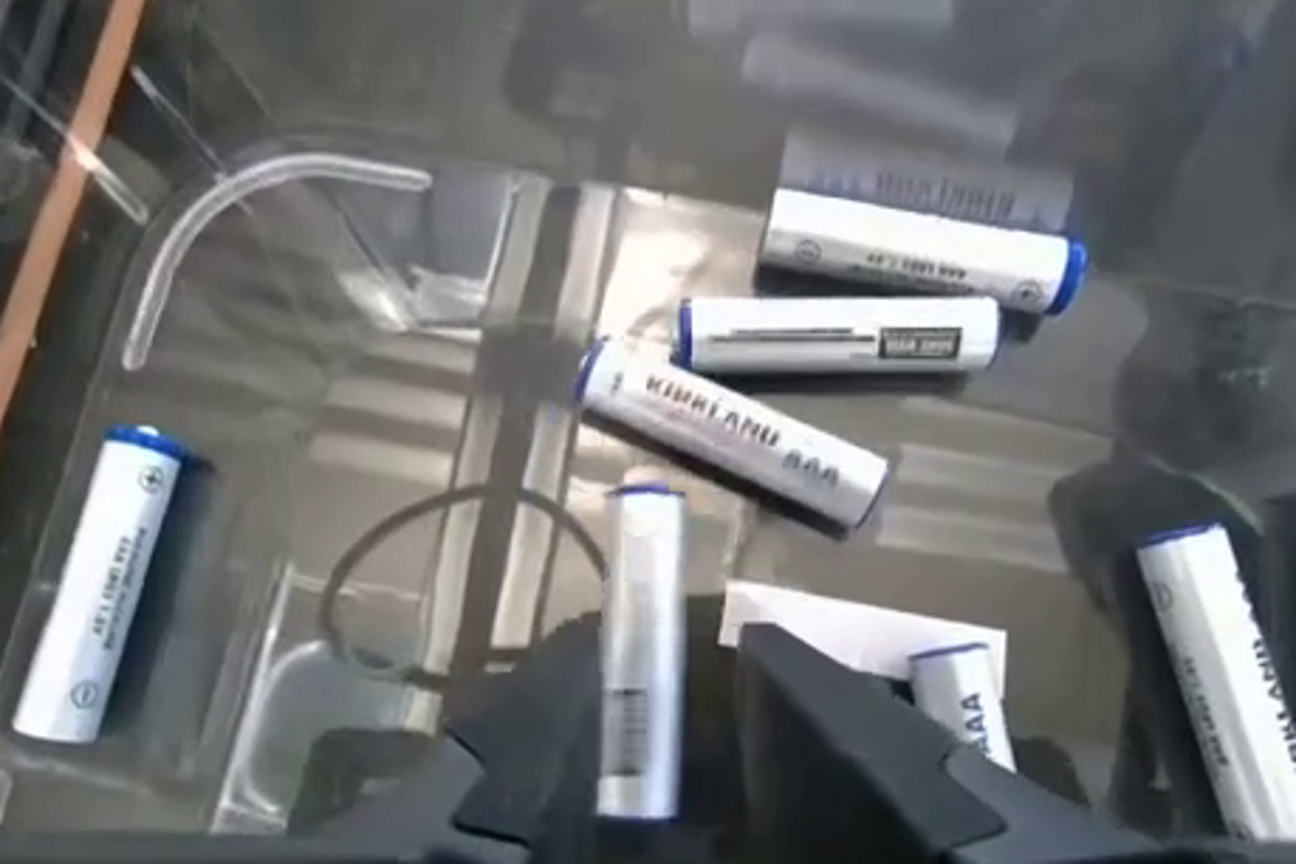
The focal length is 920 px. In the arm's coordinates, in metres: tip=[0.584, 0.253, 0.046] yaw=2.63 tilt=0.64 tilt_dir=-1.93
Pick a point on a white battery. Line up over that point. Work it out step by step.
White battery: at (639, 631)
Spot straight below the gripper: (674, 680)
Error right in the picture ≈ -0.004 m
Error up in the picture ≈ 0.007 m
Picture right, in the arm's axes = (cos(yaw), sin(yaw)) = (cos(2.63), sin(2.63)) = (-0.872, 0.490)
Picture up, in the arm's axes = (-sin(yaw), cos(yaw)) = (-0.490, -0.872)
Move = error right × picture right + error up × picture up = -0.004 × (-0.872, 0.490) + 0.007 × (-0.490, -0.872) = (0.000, -0.008) m
Goal = tip + move = (0.584, 0.253) + (0.000, -0.008) = (0.584, 0.245) m
Length of the move = √(0.000² + (-0.008)²) = 0.008 m
Lined up to begin with (within 0.02 m)? 0.008 < 0.02, so yes
